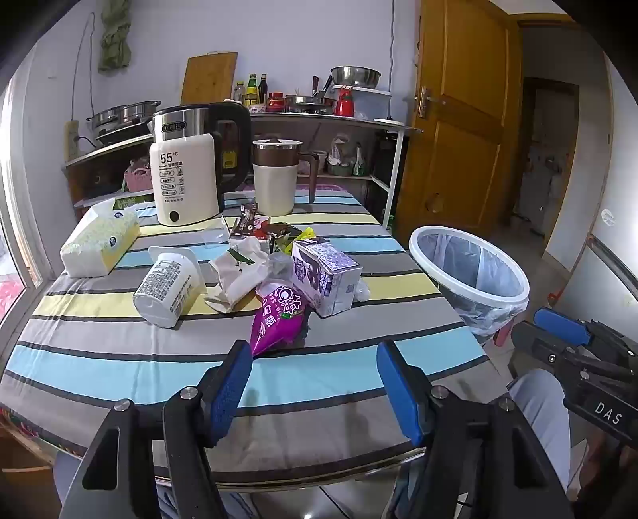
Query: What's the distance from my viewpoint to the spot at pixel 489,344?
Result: It's roughly 33.6 in from the lens.
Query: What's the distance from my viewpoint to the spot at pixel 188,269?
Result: It's roughly 8.7 in from the lens.
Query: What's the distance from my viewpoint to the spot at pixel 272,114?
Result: It's roughly 32.6 in from the lens.
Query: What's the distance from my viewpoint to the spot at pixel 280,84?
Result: It's roughly 42.1 in from the lens.
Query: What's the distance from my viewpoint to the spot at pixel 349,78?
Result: It's roughly 36.8 in from the lens.
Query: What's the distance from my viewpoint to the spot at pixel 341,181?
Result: It's roughly 55.9 in from the lens.
